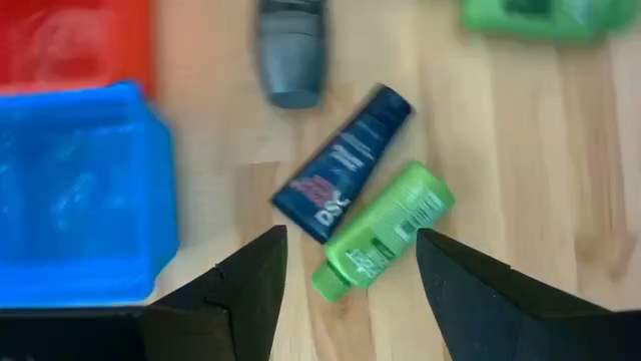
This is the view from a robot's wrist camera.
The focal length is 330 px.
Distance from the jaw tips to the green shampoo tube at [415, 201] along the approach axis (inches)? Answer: approximately 3.5 in
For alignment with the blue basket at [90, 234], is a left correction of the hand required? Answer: yes
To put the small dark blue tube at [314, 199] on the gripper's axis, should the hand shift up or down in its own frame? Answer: down
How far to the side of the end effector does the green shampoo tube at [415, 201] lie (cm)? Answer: 4.6 cm to the right
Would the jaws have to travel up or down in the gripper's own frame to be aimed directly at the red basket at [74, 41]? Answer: up
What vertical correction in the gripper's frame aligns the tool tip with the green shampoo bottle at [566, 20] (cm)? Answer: 8.3 cm up
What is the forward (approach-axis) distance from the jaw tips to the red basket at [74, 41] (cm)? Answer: approximately 16.3 cm
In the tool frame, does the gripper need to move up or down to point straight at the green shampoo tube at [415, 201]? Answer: down
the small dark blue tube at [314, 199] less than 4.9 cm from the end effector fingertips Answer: no
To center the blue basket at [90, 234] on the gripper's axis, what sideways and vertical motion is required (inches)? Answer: 7.3 in to the left, 2.5 in down
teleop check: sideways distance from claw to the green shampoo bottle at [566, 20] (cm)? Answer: 14.2 cm to the right
